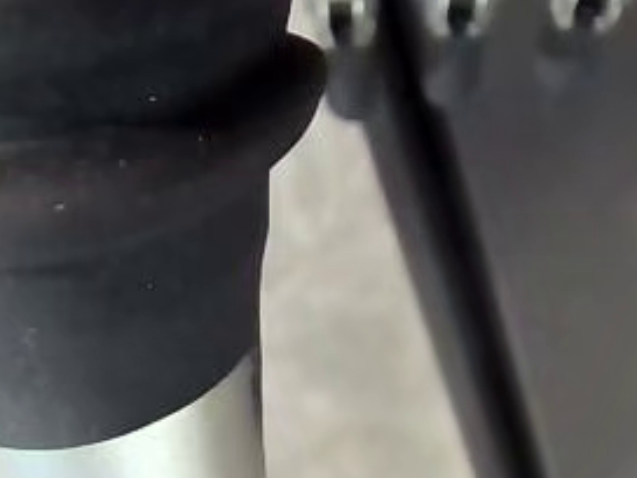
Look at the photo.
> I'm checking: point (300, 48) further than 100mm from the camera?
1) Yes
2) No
2
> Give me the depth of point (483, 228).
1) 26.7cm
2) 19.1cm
1
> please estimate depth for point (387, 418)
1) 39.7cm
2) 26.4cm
2
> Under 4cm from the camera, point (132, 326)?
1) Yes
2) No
2
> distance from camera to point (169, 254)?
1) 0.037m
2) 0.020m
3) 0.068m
3
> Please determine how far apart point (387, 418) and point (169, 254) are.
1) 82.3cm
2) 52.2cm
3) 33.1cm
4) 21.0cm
4
